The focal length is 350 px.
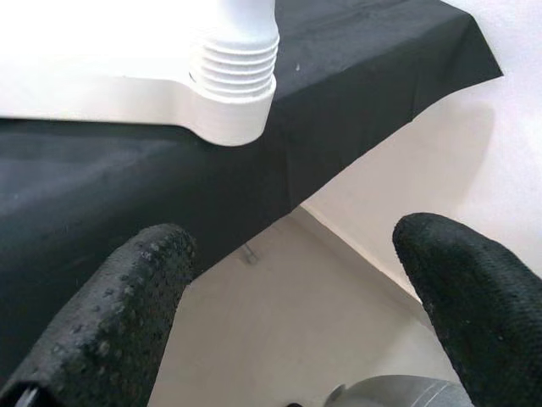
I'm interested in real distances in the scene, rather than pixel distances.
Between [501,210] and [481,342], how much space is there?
2.176 feet

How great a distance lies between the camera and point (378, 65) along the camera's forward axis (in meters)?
0.370

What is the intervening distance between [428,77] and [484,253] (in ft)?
1.491

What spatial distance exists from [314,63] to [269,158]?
11.2 cm

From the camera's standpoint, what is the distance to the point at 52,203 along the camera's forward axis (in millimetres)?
187

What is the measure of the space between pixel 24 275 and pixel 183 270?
0.472 feet

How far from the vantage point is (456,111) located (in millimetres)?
585

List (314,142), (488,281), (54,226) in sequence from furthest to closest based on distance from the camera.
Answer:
(314,142) → (54,226) → (488,281)

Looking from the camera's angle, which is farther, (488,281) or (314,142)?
(314,142)

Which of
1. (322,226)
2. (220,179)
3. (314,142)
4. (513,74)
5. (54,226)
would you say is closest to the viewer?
(54,226)

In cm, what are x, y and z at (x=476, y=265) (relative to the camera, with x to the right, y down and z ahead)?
(4.1, 1.3, 6.9)

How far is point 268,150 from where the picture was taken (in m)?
0.278

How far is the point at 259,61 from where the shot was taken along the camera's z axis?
0.691ft

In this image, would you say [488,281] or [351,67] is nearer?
[488,281]

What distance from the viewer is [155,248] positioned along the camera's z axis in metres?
0.079

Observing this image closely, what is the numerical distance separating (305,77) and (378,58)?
120mm

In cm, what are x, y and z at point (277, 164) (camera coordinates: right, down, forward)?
(0.4, -3.3, 29.5)

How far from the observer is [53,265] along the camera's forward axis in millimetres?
192

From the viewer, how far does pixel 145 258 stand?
74 mm

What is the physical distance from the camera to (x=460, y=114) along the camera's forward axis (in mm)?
583

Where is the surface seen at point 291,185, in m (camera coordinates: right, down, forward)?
(0.017, -0.017, 0.322)

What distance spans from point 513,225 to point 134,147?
0.660 m

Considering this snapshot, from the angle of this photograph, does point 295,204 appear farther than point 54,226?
Yes
